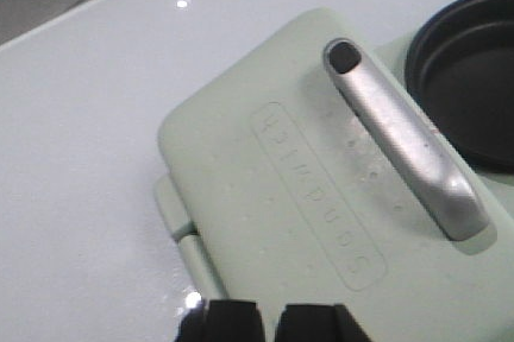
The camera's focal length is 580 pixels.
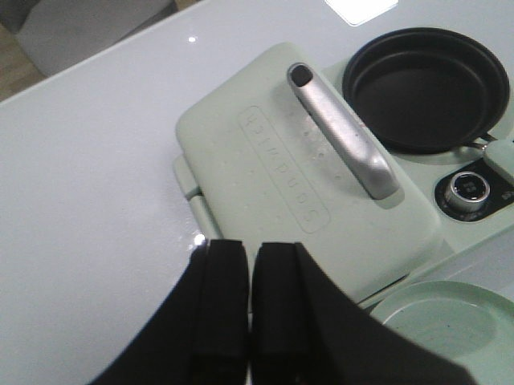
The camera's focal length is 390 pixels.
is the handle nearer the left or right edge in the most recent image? Right
